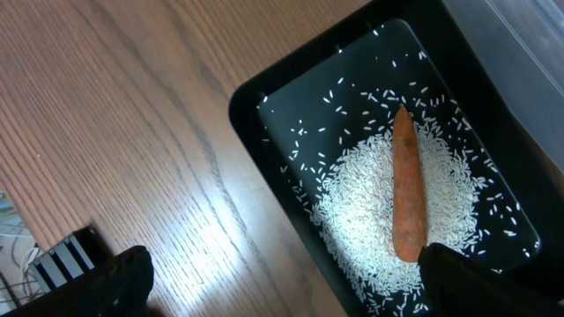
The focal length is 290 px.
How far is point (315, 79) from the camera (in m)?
0.258
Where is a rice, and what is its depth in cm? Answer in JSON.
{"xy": [353, 210], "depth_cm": 25.9}
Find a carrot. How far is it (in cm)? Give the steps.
Pixel: (410, 210)
Endpoints: (409, 114), (409, 261)
Span in pixels = 261 - 114 = 147 px
Physical span ≈ 12.3 cm
Depth = focal length · physical span / span in pixels = 290 · 12.3 / 147 = 24.3 cm
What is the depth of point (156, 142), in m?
0.278
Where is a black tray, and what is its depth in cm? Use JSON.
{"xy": [336, 57], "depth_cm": 25.6}
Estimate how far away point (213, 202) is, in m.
0.276
